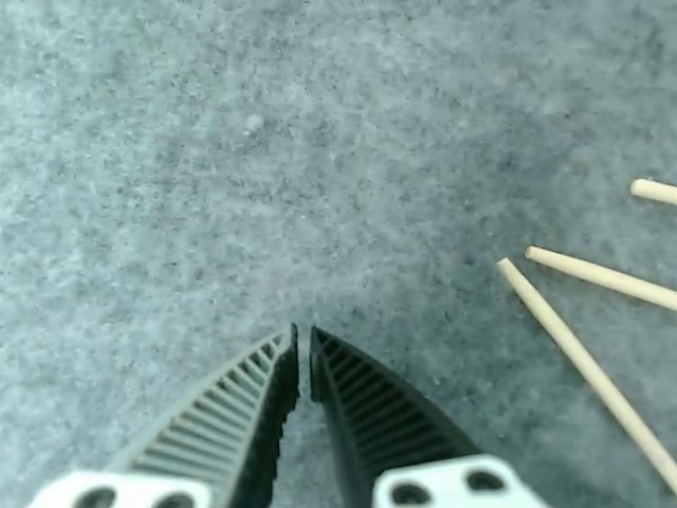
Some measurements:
### What's the z-distance of pixel [363, 250] from the camera?
A: 13.4 cm
B: 8.6 cm
A: 13.4 cm

### What distance is there between pixel [546, 344] and pixel [113, 272]?
A: 7.7 cm
B: 12.0 cm
B: 12.0 cm

### At what distance from the camera does pixel [312, 52] appear?
A: 14.0 cm
B: 8.5 cm
C: 37.9 cm
D: 23.1 cm
A: 14.0 cm

